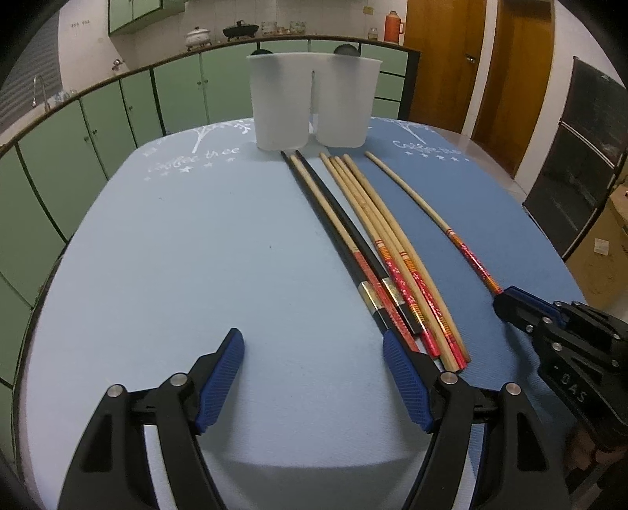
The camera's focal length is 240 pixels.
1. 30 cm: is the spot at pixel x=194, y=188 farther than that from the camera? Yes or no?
no
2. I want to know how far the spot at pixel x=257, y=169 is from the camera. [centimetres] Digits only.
23.3
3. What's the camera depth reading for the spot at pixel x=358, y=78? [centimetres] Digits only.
20.1
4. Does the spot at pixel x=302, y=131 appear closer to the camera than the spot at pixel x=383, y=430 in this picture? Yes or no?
no
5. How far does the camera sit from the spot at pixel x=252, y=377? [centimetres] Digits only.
11.0
